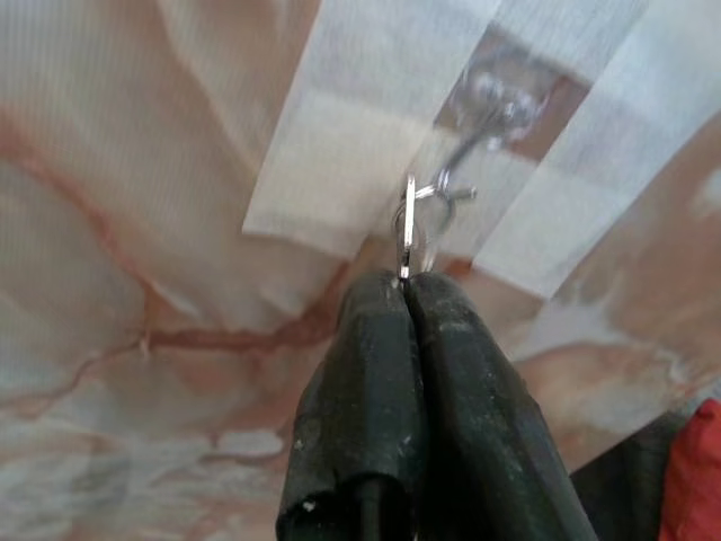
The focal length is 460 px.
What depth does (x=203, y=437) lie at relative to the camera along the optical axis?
0.213 metres

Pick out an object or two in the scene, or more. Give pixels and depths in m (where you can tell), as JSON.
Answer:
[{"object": "silver hook", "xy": [486, 124], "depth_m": 0.124}, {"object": "thin metal key ring", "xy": [407, 225]}]

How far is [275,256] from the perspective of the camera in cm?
14.6

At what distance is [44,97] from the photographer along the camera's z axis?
0.352 ft

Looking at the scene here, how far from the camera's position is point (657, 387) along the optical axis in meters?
0.236

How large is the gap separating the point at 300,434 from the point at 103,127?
9.6 centimetres

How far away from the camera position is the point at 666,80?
12.4 cm

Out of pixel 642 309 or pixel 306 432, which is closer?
pixel 306 432

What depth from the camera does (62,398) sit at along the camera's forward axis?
181 millimetres

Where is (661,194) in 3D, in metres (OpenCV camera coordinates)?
(0.101, -0.024, 0.151)

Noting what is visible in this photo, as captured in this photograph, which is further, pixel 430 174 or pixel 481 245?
pixel 481 245

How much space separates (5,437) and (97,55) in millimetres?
175

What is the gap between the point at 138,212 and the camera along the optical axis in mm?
131

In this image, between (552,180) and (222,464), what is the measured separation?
0.204 meters

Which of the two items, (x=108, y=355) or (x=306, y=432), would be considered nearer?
(x=306, y=432)

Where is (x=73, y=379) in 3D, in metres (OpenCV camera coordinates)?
(-0.111, 0.044, 0.175)

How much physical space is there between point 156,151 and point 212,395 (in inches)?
4.44

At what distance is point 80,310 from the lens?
0.501ft
